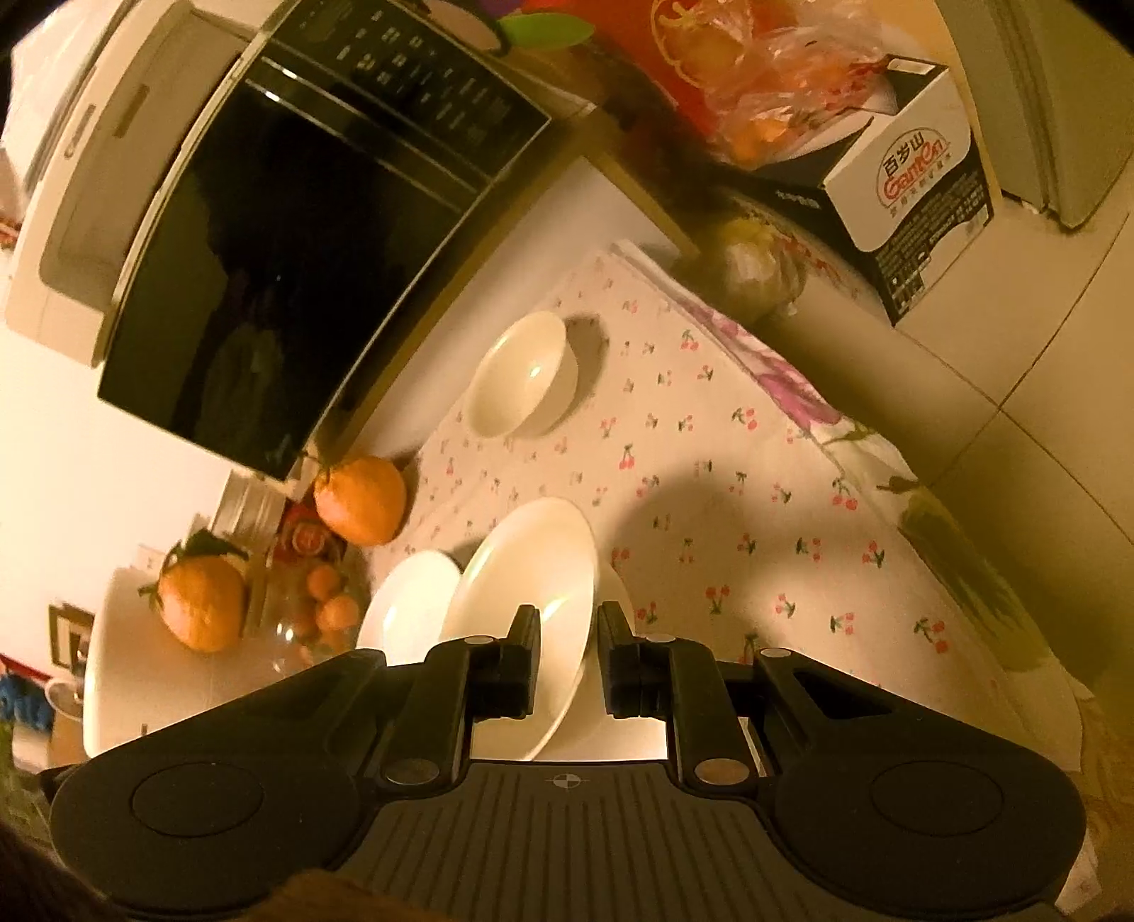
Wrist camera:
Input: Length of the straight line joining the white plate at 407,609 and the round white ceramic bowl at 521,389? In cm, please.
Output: 21.2
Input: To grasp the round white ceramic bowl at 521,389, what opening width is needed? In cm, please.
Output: 10.7
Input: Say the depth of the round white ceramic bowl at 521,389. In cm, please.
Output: 44.8
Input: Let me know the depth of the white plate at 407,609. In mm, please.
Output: 428
